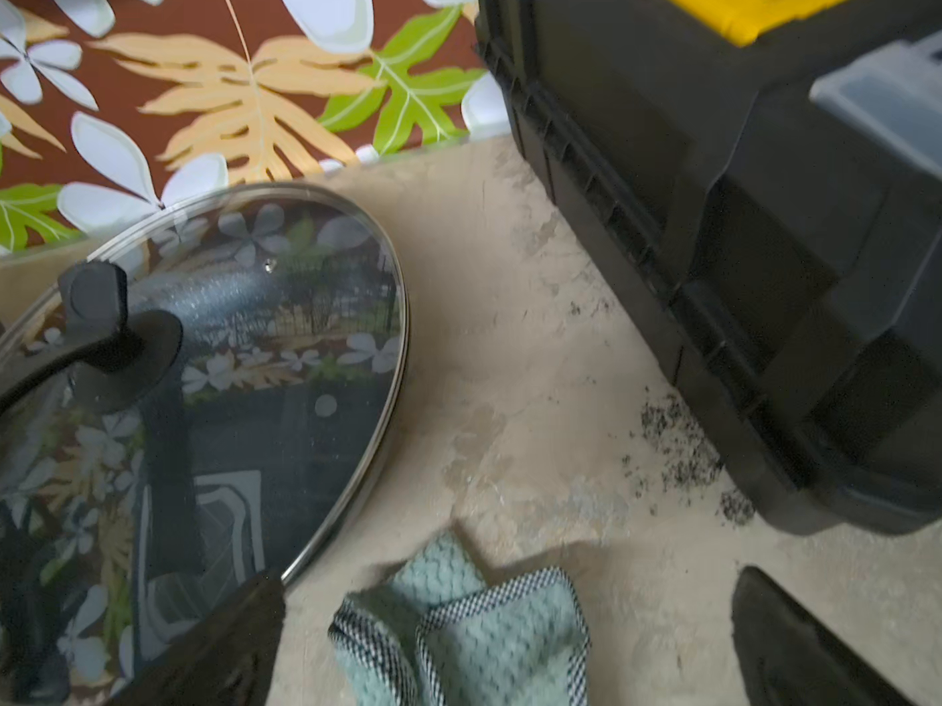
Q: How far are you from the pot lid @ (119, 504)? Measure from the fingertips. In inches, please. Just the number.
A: 9.7
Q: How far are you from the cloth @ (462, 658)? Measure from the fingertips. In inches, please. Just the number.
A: 7.0
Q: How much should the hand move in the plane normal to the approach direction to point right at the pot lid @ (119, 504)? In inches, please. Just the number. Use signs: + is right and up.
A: (-7.9, -3.5)
